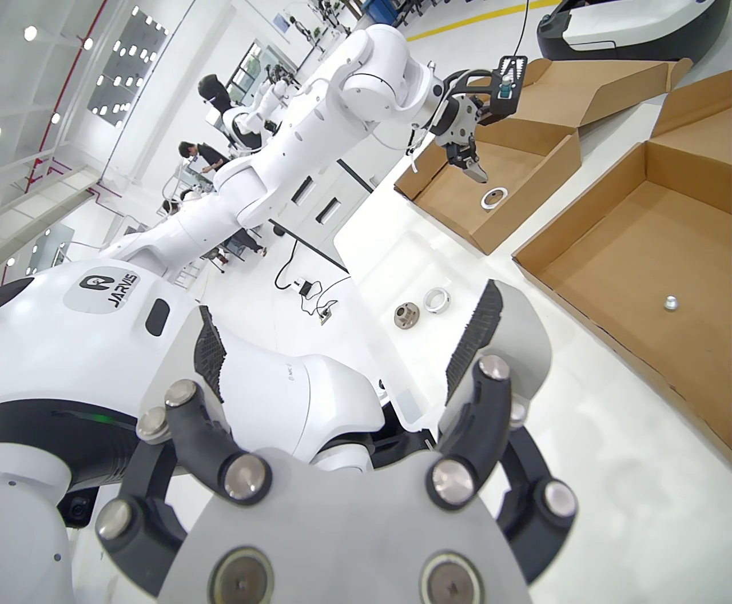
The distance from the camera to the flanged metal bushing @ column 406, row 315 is 53 cm.
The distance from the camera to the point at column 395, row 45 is 34 cm.
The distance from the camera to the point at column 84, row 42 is 394 cm.
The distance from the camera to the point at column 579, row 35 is 103 cm.
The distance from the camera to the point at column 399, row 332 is 56 cm.
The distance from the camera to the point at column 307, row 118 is 39 cm.
